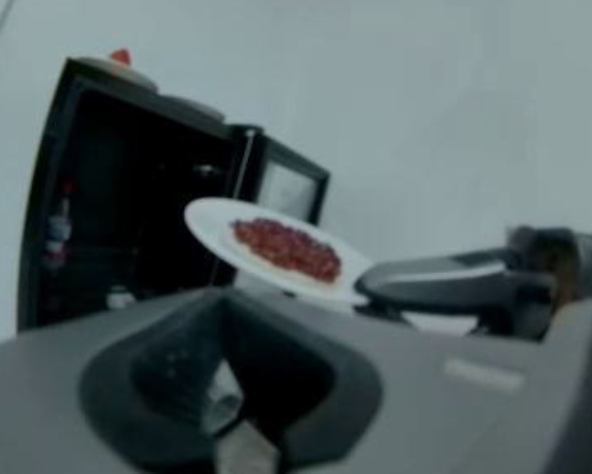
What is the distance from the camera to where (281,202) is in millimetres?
661

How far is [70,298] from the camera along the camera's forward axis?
0.535 meters

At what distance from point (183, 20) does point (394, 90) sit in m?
0.713

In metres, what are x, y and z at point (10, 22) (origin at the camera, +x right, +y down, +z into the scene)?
(-0.658, -0.480, 0.192)

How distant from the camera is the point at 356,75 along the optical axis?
0.742 m

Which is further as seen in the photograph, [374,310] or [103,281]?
[103,281]

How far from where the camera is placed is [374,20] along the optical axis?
681 mm

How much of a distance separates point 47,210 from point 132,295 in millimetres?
499

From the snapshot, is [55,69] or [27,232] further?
[55,69]

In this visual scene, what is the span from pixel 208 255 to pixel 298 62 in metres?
0.812

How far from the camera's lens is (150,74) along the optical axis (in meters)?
0.537

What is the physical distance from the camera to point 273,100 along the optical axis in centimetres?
90.7

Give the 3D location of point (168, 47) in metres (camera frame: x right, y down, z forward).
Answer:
(-0.363, -0.570, 0.545)

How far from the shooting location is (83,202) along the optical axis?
1.617 ft

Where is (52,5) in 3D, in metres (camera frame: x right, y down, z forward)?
(-0.583, -0.558, 0.249)

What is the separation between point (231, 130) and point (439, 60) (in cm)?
65.7

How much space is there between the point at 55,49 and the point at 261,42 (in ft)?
2.522

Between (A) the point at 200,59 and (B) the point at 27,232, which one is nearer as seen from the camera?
(B) the point at 27,232

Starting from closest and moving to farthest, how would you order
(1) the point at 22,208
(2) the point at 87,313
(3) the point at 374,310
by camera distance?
(3) the point at 374,310 < (1) the point at 22,208 < (2) the point at 87,313

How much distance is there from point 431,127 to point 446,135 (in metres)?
0.047

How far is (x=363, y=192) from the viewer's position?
77.4 centimetres

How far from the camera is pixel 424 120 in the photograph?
0.665 meters

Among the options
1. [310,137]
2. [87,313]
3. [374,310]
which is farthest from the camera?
[310,137]
